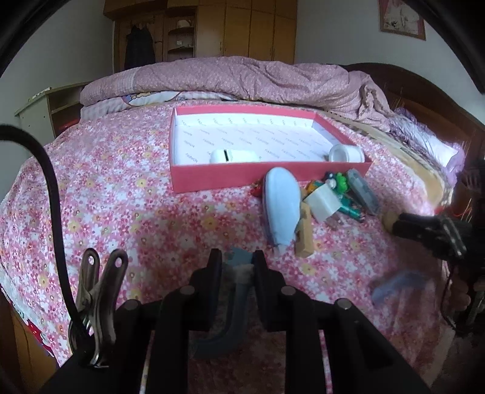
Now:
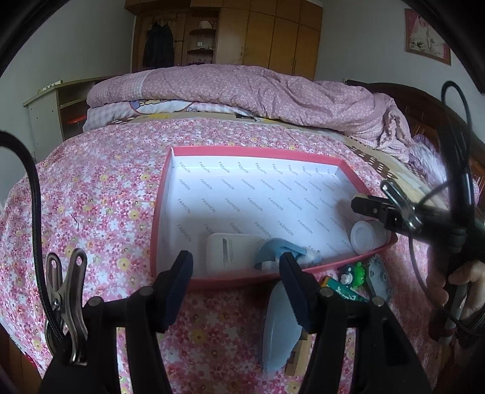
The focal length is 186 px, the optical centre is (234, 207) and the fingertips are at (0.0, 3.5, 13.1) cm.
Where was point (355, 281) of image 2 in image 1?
[339, 186]
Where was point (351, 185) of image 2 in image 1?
[326, 132]
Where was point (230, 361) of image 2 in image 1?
[241, 241]
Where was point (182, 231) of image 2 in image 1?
[189, 157]
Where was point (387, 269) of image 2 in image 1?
[369, 186]
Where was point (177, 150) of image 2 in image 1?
[179, 110]
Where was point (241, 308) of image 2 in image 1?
[244, 200]
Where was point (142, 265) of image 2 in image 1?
[157, 180]
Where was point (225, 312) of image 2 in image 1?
[231, 202]
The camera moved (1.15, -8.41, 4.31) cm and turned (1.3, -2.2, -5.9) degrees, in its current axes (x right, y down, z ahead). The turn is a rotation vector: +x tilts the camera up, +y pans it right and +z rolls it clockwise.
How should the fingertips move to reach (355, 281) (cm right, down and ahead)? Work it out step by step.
Match in image 1: (339, 186)
Lens distortion: too large to triangulate
Depth ≈ 15.1 cm
Right of the camera ≈ 12.4 cm
Down from the camera ≈ 7.6 cm
Offset = (right, down, depth) - fingertips = (12.4, 7.6, 15.1) - (0.0, 3.5, 13.1) = (12.4, 4.1, 2.0) cm
Would closing now pinch that exact spot? no
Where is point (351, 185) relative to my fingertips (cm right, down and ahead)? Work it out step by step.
Match in image 1: (326, 132)
Lens distortion: too large to triangulate
Depth ≈ 26.2 cm
Right of the camera ≈ 19.3 cm
Down from the camera ≈ -3.6 cm
Offset = (right, down, depth) - fingertips = (19.3, -3.6, 26.2) - (0.0, 3.5, 13.1) = (19.3, -7.1, 13.1) cm
Would closing now pinch that exact spot? no
